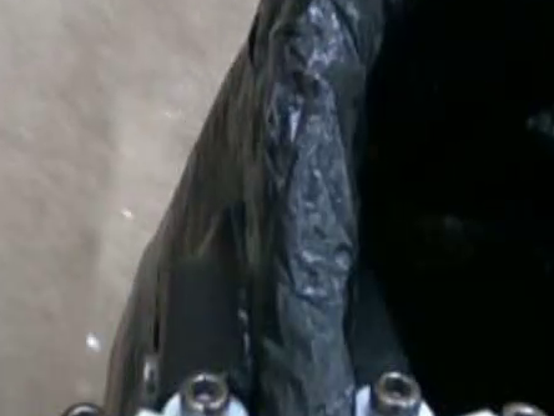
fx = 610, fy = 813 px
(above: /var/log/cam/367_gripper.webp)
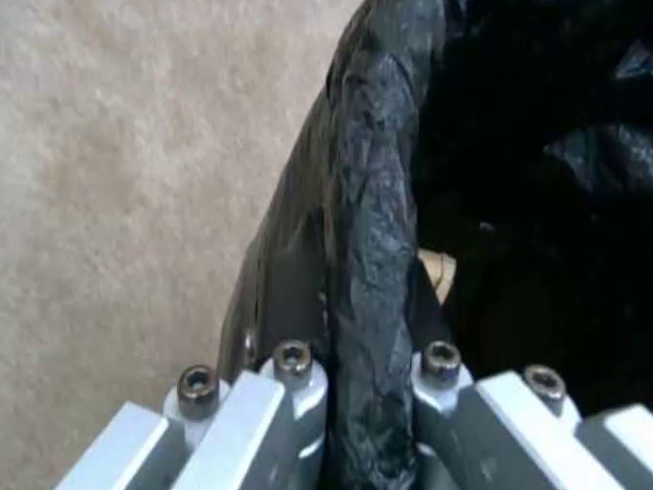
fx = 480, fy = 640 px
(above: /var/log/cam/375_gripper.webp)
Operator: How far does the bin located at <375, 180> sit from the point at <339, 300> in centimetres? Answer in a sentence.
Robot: Measured point to point, the point at <339, 300> and the bin located at <375, 180> are 2.1 cm apart.
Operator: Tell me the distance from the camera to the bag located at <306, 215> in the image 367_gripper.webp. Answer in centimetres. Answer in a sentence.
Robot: Looking through the camera, the bag located at <306, 215> in the image 367_gripper.webp is about 9.9 cm away.
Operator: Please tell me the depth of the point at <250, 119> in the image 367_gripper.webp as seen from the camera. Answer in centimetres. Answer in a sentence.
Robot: The point at <250, 119> in the image 367_gripper.webp sits 11.6 cm from the camera.
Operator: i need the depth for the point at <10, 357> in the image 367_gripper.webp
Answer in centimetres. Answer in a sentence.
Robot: Along the camera's viewing axis, the point at <10, 357> in the image 367_gripper.webp is 38.2 cm out.
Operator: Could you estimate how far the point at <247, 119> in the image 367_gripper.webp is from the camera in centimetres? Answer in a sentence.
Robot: From where the picture was taken, the point at <247, 119> in the image 367_gripper.webp is about 11.8 cm away.
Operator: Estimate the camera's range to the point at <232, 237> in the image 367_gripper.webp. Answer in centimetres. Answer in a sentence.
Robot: The range from the camera to the point at <232, 237> in the image 367_gripper.webp is 11.5 cm.
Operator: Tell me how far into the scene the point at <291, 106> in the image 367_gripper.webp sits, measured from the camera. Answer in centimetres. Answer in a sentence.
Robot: The point at <291, 106> in the image 367_gripper.webp has a depth from the camera of 10.6 cm.
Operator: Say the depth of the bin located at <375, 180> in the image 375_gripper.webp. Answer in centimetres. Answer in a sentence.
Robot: Along the camera's viewing axis, the bin located at <375, 180> in the image 375_gripper.webp is 10.3 cm out.
